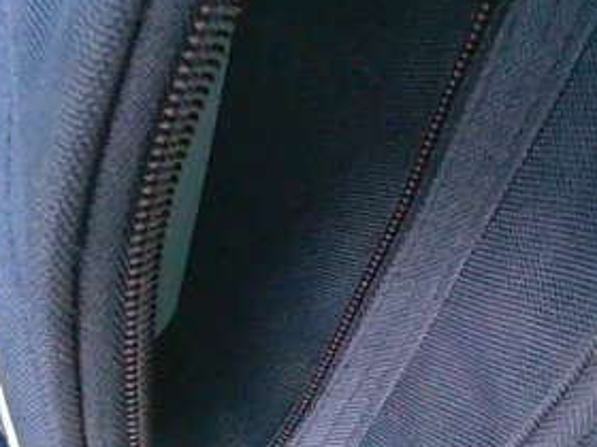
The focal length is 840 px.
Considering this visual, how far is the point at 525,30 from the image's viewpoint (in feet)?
0.339

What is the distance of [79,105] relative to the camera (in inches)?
3.30

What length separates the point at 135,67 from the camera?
8.2 centimetres

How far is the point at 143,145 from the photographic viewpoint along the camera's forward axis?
0.088 metres

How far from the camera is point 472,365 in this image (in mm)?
128

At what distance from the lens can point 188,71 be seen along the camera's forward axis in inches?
3.32
